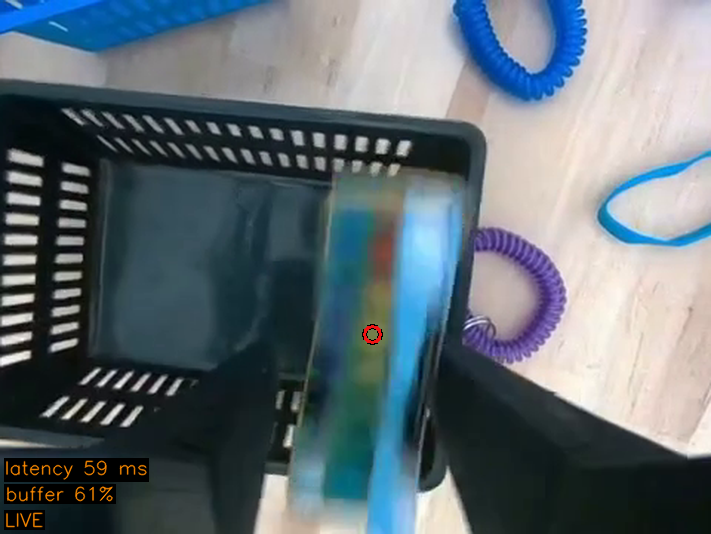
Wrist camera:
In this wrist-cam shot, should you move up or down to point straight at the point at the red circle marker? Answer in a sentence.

Shift up.

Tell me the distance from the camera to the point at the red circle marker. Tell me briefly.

Roughly 8.7 centimeters from the viewpoint.

